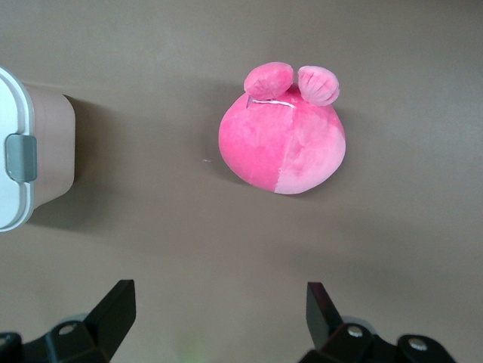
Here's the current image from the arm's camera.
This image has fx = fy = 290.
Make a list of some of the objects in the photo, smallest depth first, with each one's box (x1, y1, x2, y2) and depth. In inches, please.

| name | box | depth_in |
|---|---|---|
| pink plush toy | [219, 62, 346, 194] | 14.7 |
| white plastic container | [0, 67, 75, 232] | 16.1 |

